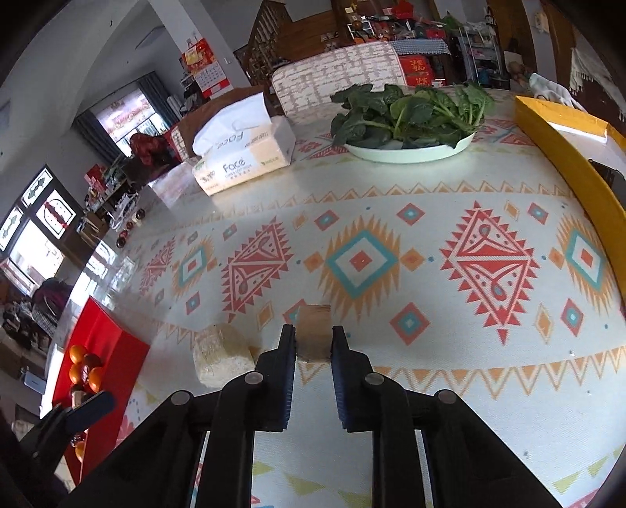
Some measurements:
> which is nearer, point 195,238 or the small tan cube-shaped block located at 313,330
The nearer one is the small tan cube-shaped block located at 313,330.
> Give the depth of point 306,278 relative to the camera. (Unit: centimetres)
Roughly 17.3 centimetres from the viewpoint.
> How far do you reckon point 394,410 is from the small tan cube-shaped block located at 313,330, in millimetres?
Just about 58 millimetres.
